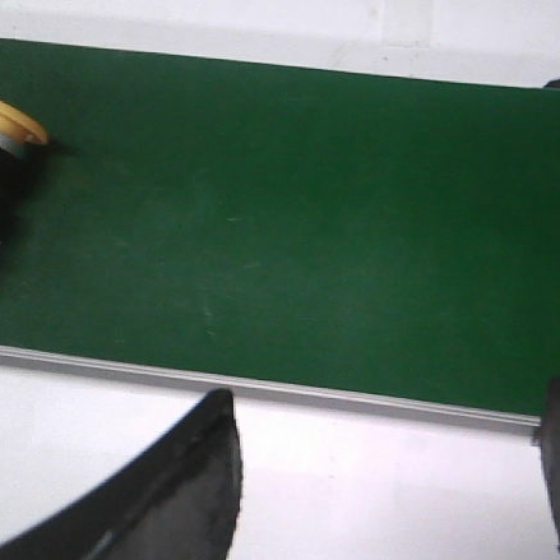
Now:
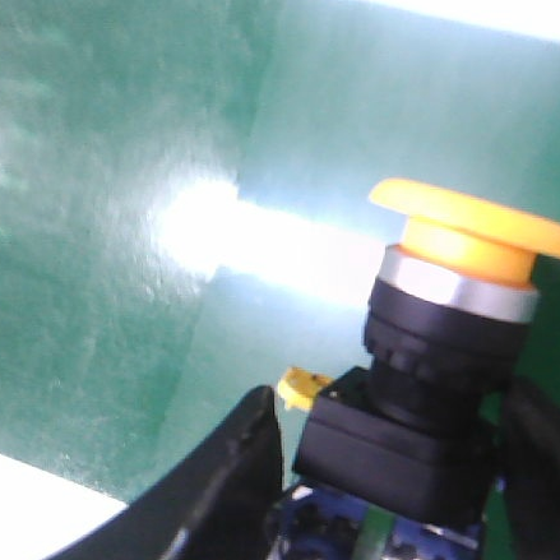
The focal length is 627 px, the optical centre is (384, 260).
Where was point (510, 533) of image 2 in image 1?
on the gripper
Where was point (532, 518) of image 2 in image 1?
on the gripper
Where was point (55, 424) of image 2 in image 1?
out of view
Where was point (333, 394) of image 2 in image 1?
on the gripper
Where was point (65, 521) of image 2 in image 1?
out of view
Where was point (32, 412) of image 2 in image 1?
out of view
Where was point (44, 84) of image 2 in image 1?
out of view
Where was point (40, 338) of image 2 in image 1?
out of view
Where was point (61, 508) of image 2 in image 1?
out of view
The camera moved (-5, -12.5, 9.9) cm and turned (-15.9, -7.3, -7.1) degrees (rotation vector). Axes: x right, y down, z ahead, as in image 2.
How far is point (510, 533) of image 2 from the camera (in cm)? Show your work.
Same point in image 1: it moves with the camera, so can't triangulate
Depth by eye ≈ 6.8 cm
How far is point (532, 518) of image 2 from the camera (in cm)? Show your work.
Same point in image 1: it moves with the camera, so can't triangulate
Depth by eye ≈ 7.2 cm
